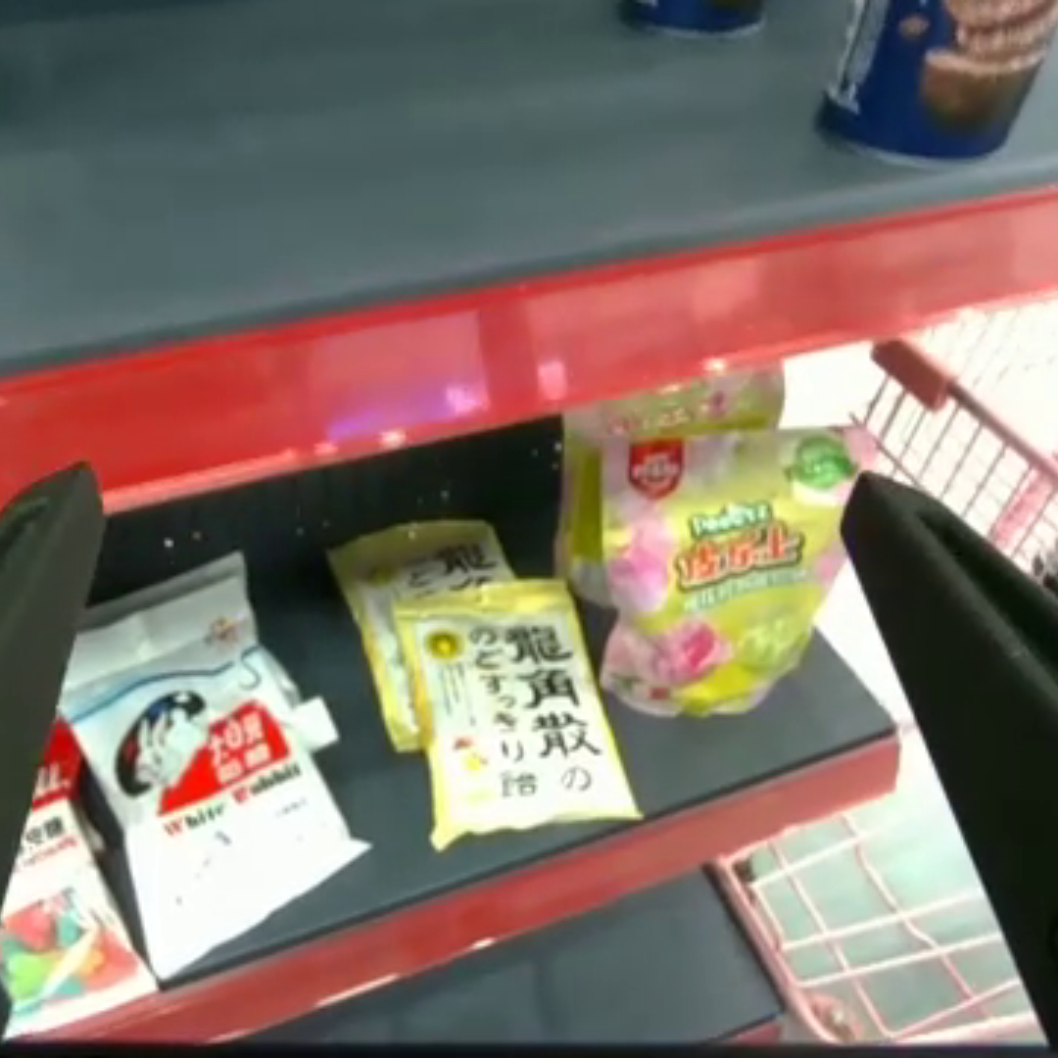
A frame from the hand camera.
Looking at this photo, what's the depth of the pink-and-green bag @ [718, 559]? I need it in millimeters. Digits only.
594
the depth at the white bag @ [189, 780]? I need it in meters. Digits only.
0.582
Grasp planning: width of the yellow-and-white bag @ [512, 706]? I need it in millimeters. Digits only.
124
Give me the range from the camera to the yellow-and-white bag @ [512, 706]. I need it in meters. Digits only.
0.639
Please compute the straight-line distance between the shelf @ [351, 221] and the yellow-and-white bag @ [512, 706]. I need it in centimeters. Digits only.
40.4
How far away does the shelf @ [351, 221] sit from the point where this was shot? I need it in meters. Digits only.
0.303
